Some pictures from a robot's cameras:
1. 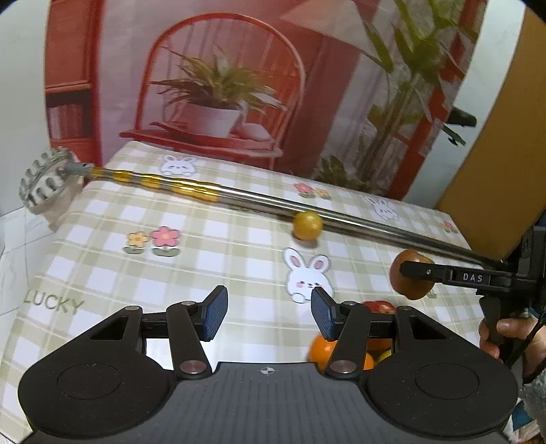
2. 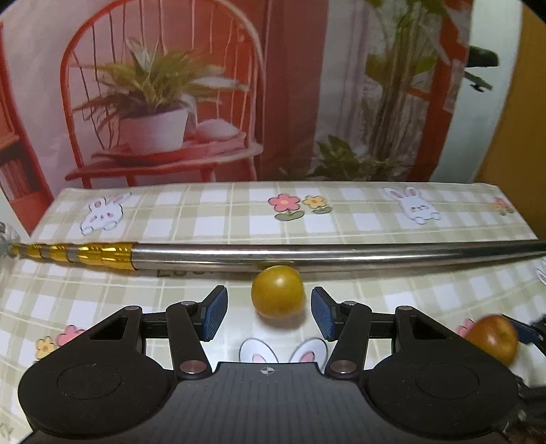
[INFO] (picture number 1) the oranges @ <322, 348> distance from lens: 21.0 centimeters
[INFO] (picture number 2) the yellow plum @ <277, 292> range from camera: 18.7 centimeters
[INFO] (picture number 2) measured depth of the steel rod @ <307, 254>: 22.9 centimeters
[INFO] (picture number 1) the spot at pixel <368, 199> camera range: 55.5 centimeters
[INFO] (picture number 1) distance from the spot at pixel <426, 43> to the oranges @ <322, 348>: 79.7 centimeters
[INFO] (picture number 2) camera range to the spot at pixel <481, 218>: 31.3 centimeters
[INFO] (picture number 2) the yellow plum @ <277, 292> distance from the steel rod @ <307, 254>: 5.6 centimeters
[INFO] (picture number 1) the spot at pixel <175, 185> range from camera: 38.4 centimeters
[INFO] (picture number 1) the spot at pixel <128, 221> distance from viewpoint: 32.1 centimeters
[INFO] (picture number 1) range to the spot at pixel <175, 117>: 58.7 centimeters
